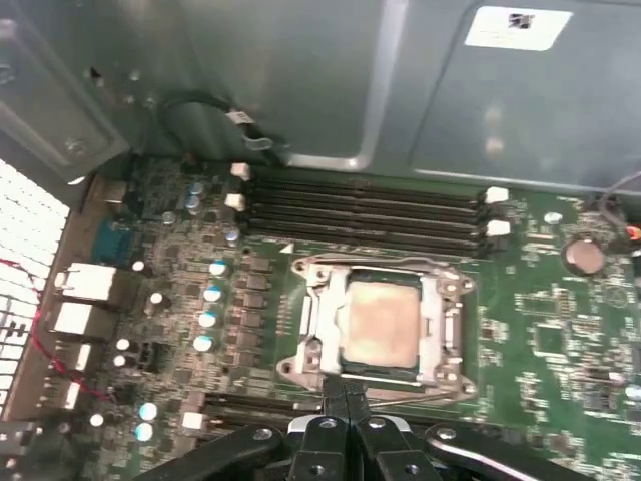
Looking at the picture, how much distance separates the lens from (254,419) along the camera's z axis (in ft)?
0.647

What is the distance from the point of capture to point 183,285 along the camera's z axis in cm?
22.3

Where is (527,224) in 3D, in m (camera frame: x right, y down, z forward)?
(0.124, -0.012, 0.235)

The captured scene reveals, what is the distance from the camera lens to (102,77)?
0.551 ft

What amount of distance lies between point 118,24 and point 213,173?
0.329 ft

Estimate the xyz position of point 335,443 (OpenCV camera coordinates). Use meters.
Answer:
(0.004, 0.050, 0.100)

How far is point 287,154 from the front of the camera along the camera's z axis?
0.798 ft

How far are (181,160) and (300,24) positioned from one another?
0.127 meters

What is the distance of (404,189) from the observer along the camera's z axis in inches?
9.48

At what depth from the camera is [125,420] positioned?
7.87 inches

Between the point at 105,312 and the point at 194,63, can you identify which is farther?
the point at 105,312

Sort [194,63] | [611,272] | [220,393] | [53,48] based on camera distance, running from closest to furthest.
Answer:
[53,48]
[194,63]
[220,393]
[611,272]

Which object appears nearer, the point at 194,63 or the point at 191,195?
the point at 194,63

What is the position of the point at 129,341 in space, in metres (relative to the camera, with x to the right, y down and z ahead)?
(-0.097, 0.050, 0.204)

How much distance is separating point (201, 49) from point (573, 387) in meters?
0.244

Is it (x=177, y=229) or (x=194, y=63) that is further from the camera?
(x=177, y=229)

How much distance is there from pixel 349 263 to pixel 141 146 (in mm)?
129

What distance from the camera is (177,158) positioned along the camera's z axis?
0.819ft

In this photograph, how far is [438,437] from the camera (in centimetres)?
10.4

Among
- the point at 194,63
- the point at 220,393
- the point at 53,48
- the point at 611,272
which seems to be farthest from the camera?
the point at 611,272

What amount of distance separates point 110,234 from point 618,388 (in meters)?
0.286

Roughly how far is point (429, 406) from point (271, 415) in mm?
80

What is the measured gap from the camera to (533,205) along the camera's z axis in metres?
0.238
